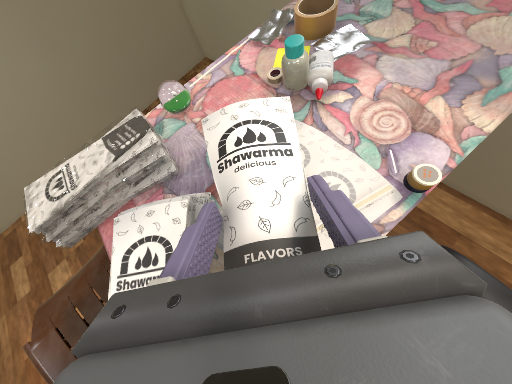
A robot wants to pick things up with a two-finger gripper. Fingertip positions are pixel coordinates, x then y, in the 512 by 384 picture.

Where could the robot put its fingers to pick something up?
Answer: [[401, 168], [436, 195]]

